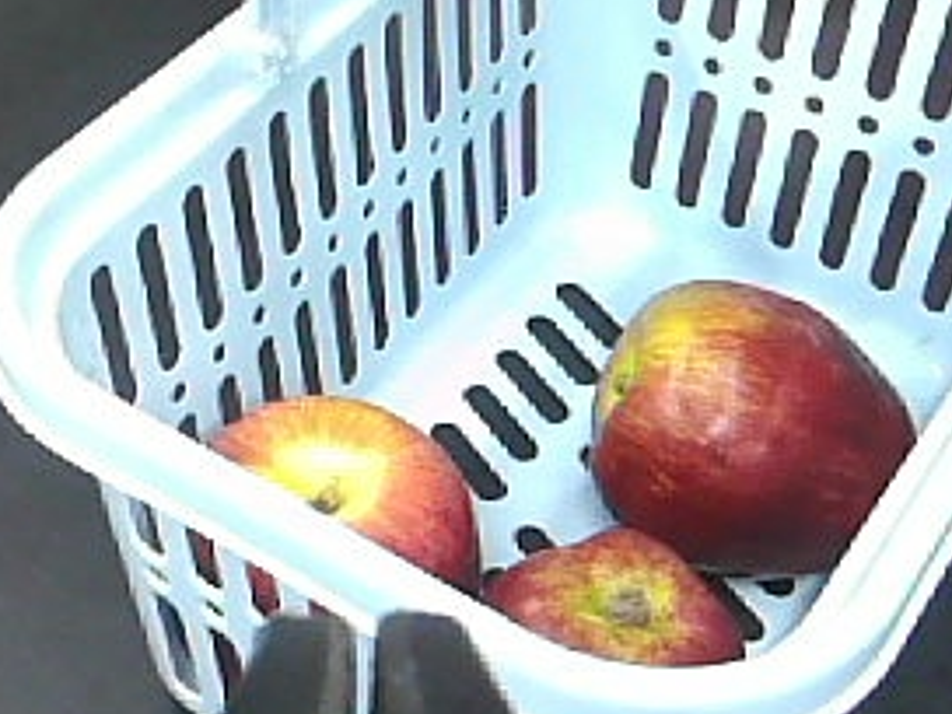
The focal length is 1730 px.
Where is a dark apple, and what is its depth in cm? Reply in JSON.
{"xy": [355, 460], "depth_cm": 41.7}
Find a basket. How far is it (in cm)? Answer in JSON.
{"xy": [729, 5], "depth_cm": 52.3}
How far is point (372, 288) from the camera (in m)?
0.503
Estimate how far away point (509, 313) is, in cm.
54.9
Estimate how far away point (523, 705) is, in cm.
28.8
